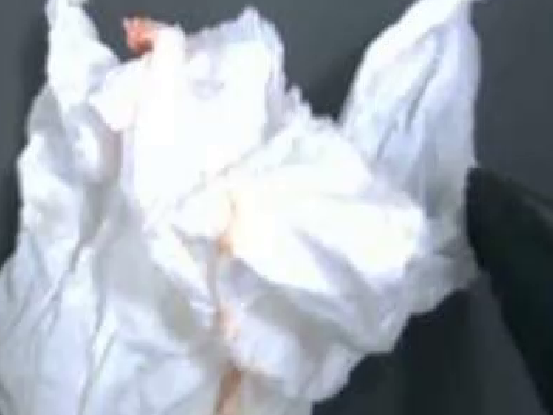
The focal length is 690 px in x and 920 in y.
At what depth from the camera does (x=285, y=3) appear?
0.15 metres

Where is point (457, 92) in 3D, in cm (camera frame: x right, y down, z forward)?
(3.5, -1.7, 14.3)

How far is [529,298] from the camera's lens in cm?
11.7

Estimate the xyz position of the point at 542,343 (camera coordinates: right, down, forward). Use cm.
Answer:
(4.1, 1.6, 11.5)

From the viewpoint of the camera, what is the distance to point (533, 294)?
11.6 centimetres

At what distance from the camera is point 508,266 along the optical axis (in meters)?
0.12

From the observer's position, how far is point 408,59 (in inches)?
5.48

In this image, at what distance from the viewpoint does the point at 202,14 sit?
0.15 m

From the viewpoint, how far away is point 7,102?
12.8cm

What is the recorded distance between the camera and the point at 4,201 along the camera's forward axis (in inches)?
4.74

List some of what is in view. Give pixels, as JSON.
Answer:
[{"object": "crumpled white tissue", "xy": [215, 259]}]

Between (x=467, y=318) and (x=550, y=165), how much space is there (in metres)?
0.03
